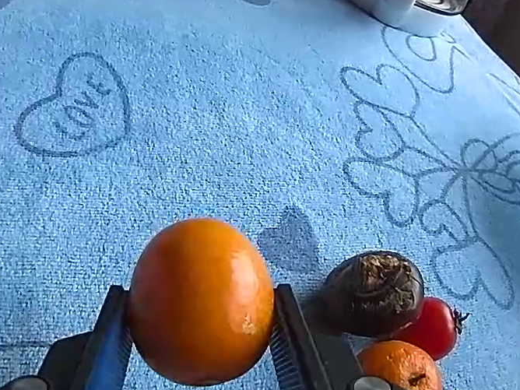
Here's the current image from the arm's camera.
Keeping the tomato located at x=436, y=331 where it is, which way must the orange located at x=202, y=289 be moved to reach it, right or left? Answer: right
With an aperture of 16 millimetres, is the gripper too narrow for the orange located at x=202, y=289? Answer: yes
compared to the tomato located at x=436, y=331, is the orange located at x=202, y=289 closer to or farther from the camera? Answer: closer
